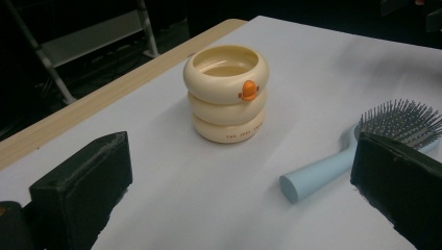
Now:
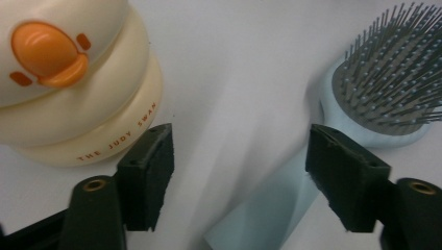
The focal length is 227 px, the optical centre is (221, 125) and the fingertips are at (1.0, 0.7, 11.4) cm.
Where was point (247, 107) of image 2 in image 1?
[305, 136]
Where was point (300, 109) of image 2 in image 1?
[336, 143]
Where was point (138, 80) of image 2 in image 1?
[260, 109]
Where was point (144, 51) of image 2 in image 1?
[265, 98]
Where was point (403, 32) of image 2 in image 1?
[396, 112]
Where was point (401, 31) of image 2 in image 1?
[394, 111]
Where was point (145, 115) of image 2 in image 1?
[257, 126]
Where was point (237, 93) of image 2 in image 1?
[301, 129]
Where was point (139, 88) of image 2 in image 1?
[258, 112]
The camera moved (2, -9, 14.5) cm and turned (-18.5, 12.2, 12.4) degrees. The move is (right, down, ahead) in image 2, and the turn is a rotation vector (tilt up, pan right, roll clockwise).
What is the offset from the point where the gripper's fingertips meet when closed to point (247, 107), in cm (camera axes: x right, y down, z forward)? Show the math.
In image 1: (305, 136)
Lens distortion: small
Corrected for the turn = (305, 136) rotated by (18.5, -12.2, -12.4) degrees = (248, 49)
Shift in y = 49 - 107 = -58 px
Pixels from centre = 49 - 125 = -76 px
Depth = (focal length × move down - pixels from centre × move ahead) / shift = (227 × (-9) - (-76) × 14.5) / (-58) = (-2043 - (-1102)) / (-58) = -941 / (-58) = 16.2 cm
Right of the camera = (x - centre x) × depth / focal length = (247 - 221) × 16.2 / 227 = 1.9 cm
Down from the camera = (y - centre y) × depth / focal length = (107 - 125) × 16.2 / 227 = -1.3 cm
Offset = (right, down, depth) - fingertips = (1.9, -1.3, 16.2) - (1.0, 0.7, 11.4) = (0.9, -2.0, 4.8) cm
Would the fingertips close on that exact spot? no
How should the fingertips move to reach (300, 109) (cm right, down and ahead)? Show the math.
In image 1: (336, 143)
Lens distortion: small
Corrected for the turn = (336, 143) rotated by (18.5, -12.2, -12.4) degrees = (277, 51)
Shift in y = 51 - 109 = -58 px
Pixels from centre = 51 - 125 = -74 px
Depth = (focal length × move down - pixels from centre × move ahead) / shift = (227 × (-9) - (-74) × 14.5) / (-58) = (-2043 - (-1073)) / (-58) = -970 / (-58) = 16.7 cm
Right of the camera = (x - centre x) × depth / focal length = (300 - 221) × 16.7 / 227 = 5.8 cm
Down from the camera = (y - centre y) × depth / focal length = (109 - 125) × 16.7 / 227 = -1.2 cm
Offset = (right, down, depth) - fingertips = (5.8, -1.2, 16.7) - (1.0, 0.7, 11.4) = (4.8, -1.9, 5.3) cm
Would the fingertips close on that exact spot? no
